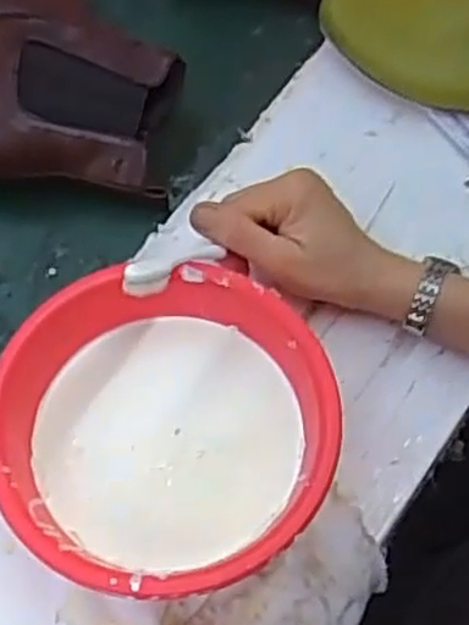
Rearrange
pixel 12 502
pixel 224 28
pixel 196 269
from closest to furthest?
pixel 12 502, pixel 196 269, pixel 224 28

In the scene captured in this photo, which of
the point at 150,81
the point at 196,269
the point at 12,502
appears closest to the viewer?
the point at 12,502

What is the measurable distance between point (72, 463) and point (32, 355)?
6.7 cm

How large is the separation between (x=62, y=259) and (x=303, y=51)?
26.3 centimetres

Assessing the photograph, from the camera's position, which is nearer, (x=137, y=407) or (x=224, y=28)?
(x=137, y=407)

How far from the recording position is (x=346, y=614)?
48.1cm

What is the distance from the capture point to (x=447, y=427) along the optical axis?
535 mm

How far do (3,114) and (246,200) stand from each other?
215 mm

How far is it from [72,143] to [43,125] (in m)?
0.023

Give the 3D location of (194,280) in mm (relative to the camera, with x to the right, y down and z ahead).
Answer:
(-23, -18, 502)

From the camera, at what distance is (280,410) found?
0.501m

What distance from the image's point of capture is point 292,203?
522 mm

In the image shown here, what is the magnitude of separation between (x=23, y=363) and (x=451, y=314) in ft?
0.855

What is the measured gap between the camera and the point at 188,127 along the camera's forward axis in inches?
26.75

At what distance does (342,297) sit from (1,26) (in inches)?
12.57

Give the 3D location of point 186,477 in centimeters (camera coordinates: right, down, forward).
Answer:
(-2.8, 9.7, 48.1)

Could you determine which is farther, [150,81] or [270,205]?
[150,81]

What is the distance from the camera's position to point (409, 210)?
1.984 ft

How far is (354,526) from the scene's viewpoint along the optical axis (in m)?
0.491

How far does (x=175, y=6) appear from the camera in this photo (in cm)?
71.2

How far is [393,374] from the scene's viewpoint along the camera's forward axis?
1.803 feet

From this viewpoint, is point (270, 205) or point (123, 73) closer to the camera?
point (270, 205)

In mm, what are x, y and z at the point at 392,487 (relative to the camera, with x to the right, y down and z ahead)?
(99, 110, 516)
